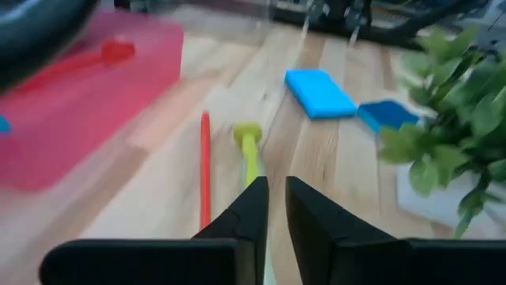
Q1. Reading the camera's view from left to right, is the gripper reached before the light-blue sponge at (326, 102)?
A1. yes

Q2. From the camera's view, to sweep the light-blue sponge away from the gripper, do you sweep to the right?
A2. yes

